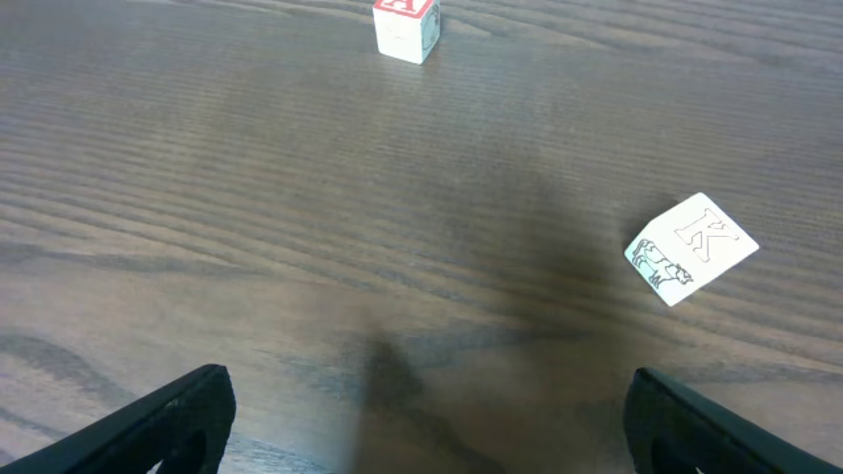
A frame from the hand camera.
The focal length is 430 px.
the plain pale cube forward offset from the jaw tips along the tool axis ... 0.194 meters
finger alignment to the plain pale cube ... left: 0.008 meters, up: 0.076 meters
